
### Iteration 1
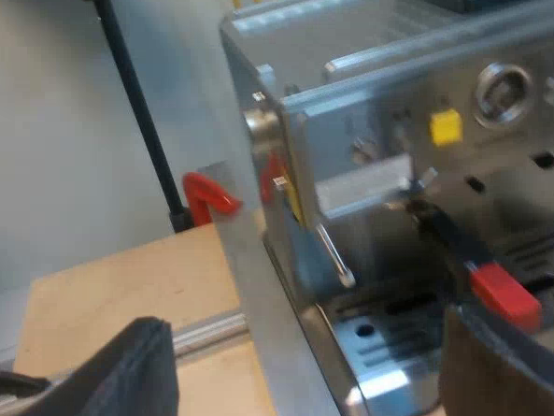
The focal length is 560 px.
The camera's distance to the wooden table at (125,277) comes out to 791 millimetres.
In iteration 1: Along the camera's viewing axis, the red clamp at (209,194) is 815 millimetres out.

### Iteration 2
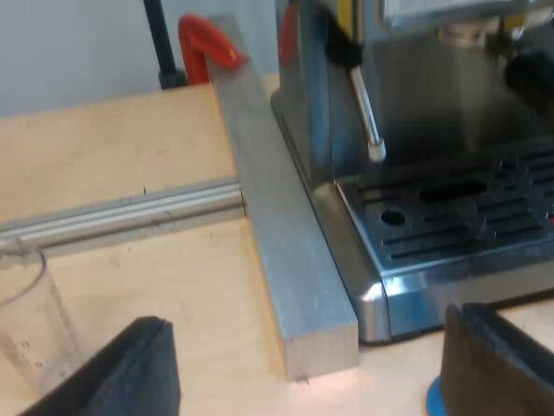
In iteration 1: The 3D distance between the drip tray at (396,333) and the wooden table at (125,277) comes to 419 millimetres.
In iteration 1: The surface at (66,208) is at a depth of 1295 millimetres.
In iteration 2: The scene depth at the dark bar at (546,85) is 285 millimetres.
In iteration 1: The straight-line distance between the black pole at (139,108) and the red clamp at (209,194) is 284 millimetres.
